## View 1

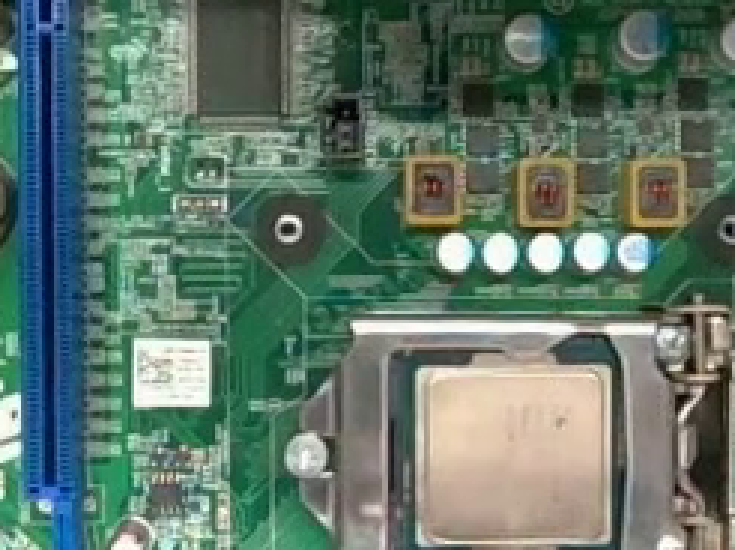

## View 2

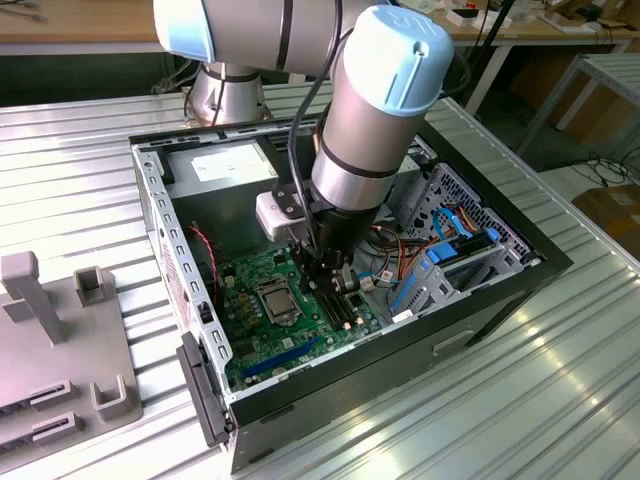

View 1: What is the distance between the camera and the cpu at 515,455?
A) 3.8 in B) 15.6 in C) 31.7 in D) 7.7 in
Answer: D
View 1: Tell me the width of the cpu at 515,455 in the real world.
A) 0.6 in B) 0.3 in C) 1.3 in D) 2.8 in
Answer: C
